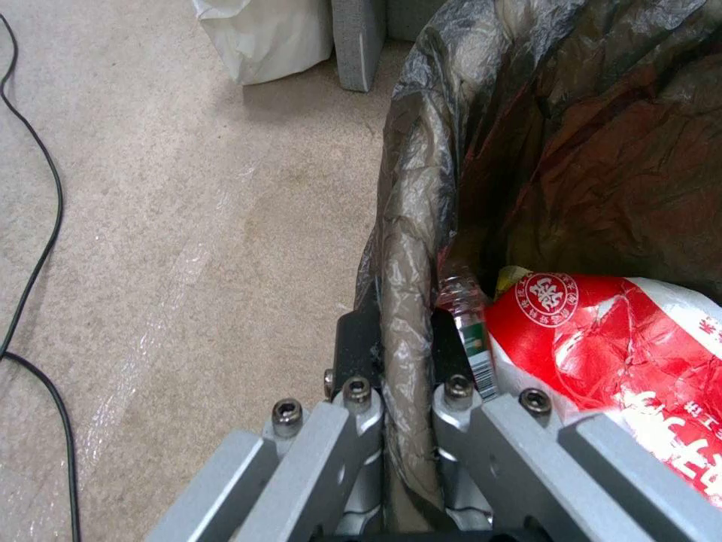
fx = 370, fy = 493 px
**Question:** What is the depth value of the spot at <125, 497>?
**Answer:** The spot at <125, 497> sits about 0.407m away.

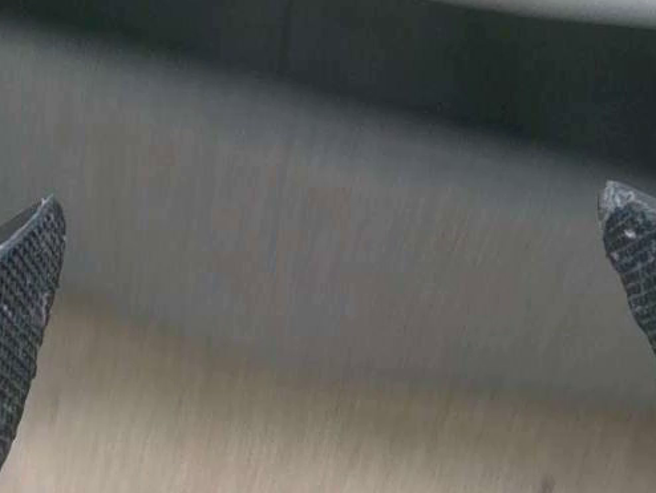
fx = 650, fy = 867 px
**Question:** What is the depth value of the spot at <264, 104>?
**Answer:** The spot at <264, 104> sits about 0.436m away.

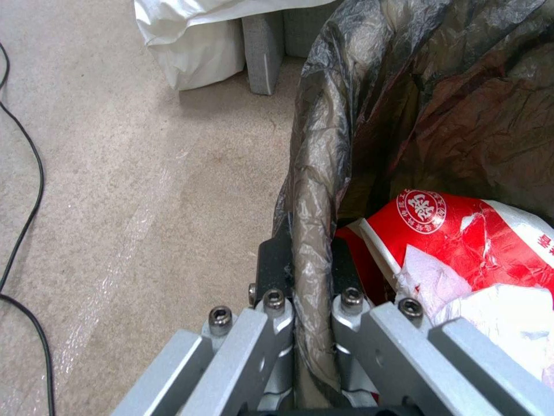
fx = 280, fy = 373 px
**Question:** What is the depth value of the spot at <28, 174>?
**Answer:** The spot at <28, 174> sits about 0.639m away.

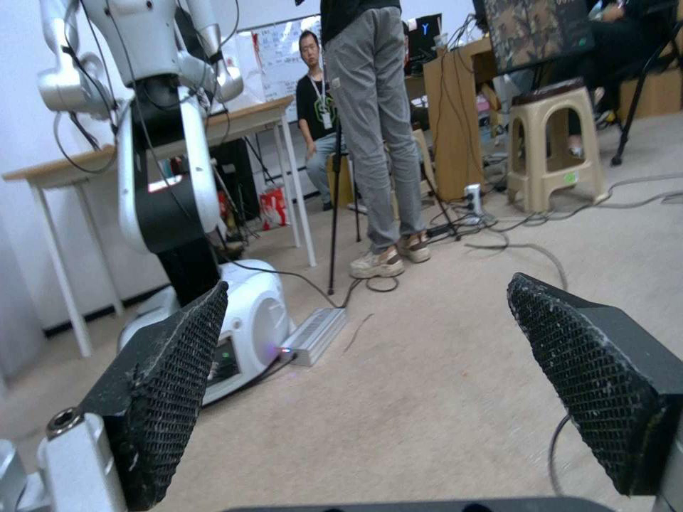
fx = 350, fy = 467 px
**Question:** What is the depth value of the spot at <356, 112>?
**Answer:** The spot at <356, 112> sits about 1.431m away.

